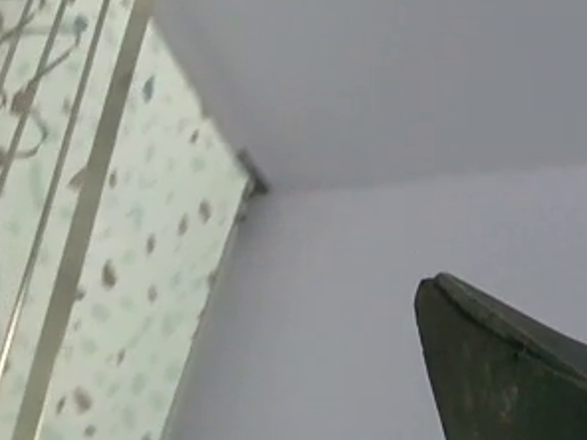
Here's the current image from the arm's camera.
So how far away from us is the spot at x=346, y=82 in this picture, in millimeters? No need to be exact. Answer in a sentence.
Along the camera's viewing axis, the spot at x=346, y=82 is 684 millimeters out.

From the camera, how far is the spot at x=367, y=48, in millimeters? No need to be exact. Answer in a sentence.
The picture puts the spot at x=367, y=48 at a depth of 651 millimeters.

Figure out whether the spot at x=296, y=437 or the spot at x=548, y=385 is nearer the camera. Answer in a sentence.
The spot at x=548, y=385 and the spot at x=296, y=437 differ in depth, and the closer of them is the spot at x=548, y=385.

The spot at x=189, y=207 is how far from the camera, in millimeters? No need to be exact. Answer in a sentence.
In this image, the depth of the spot at x=189, y=207 is roughly 664 millimeters.

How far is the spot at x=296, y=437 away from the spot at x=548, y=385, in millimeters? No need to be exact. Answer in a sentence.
The distance of the spot at x=296, y=437 from the spot at x=548, y=385 is about 551 millimeters.

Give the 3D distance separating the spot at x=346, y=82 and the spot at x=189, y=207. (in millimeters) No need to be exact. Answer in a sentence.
The distance of the spot at x=346, y=82 from the spot at x=189, y=207 is about 174 millimeters.

